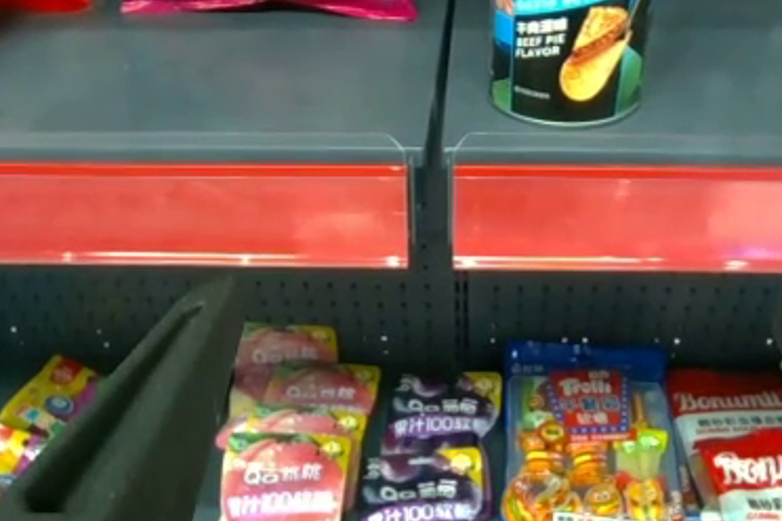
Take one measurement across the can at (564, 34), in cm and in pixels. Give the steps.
Actual size ≈ 5.9 cm
Edges: (493, 33), (647, 36)
Size in pixels = sqrt((647 - 493)^2 + (36 - 33)^2) = 154 px
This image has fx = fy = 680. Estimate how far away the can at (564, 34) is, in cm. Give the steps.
Distance = focal length * actual size / size in pixels = 680 * 5.9 / 154 = 26.1 cm
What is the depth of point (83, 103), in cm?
29.6
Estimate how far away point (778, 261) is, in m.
0.259
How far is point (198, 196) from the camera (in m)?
0.260
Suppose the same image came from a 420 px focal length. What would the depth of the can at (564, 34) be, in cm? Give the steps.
Distance = focal length * actual size / size in pixels = 420 * 5.9 / 154 = 16.1 cm
